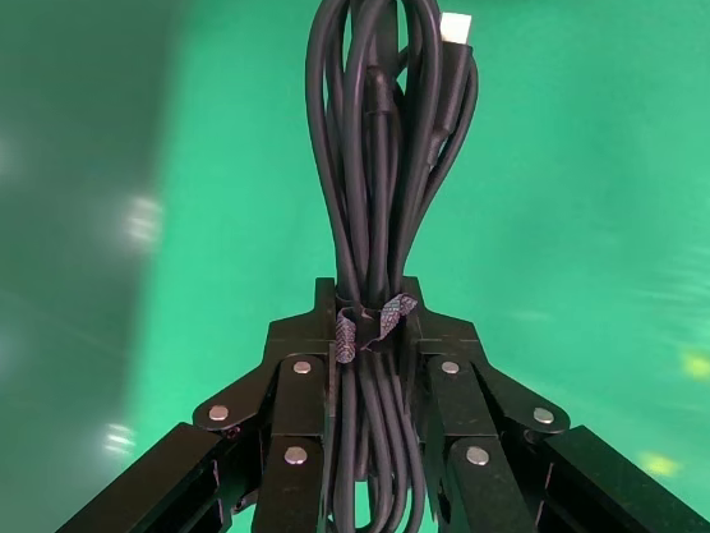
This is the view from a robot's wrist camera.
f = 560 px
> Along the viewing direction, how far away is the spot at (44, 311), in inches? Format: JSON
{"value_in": 16.5}
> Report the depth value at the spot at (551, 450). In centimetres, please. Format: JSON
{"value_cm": 10.0}
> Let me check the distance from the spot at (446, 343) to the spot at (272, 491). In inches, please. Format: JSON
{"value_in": 2.4}
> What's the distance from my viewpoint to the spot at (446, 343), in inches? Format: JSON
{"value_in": 5.3}
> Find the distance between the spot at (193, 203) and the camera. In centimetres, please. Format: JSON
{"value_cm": 35.8}
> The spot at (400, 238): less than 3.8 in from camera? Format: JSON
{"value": false}
